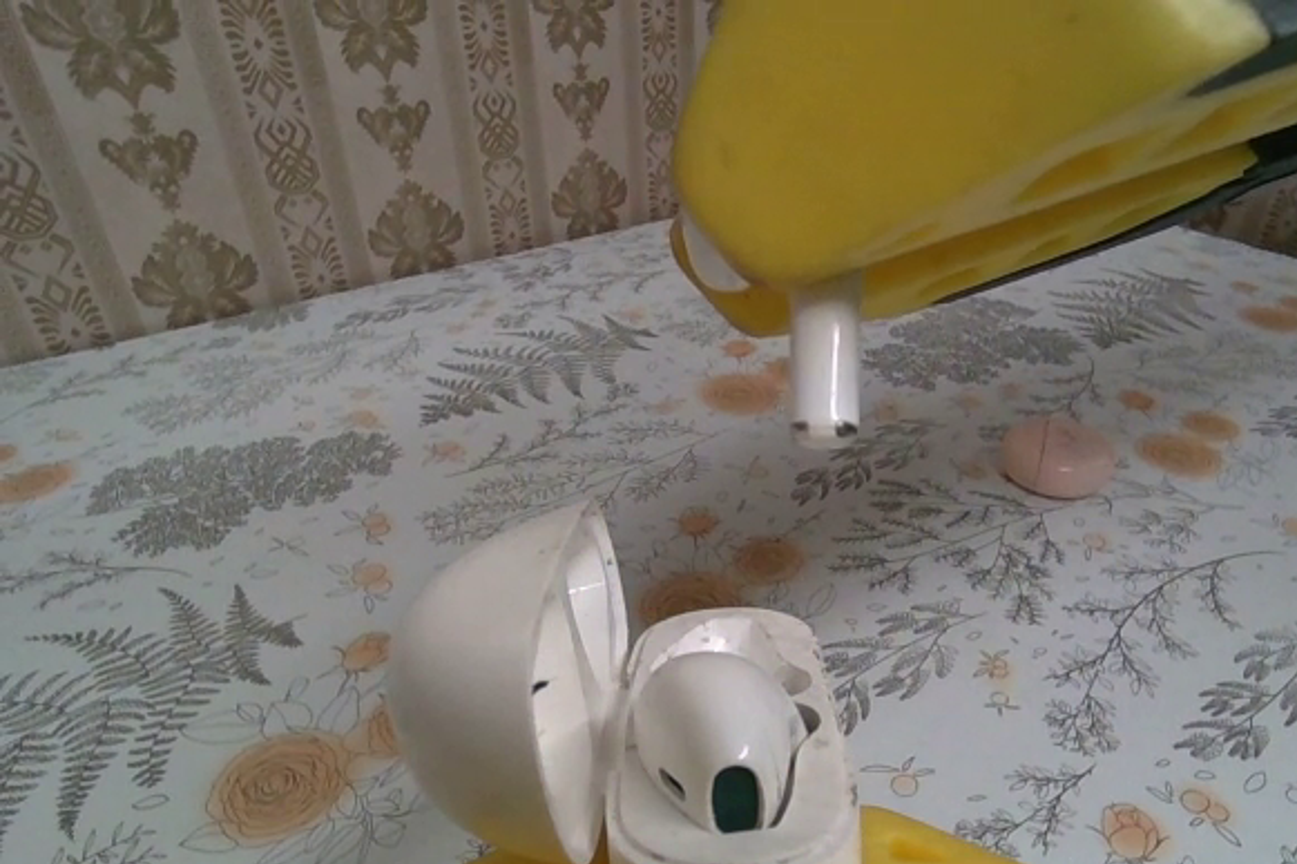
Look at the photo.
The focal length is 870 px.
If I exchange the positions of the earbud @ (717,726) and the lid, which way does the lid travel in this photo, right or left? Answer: right
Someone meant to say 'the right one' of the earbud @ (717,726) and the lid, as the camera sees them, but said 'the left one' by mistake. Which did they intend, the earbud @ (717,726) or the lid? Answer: the earbud
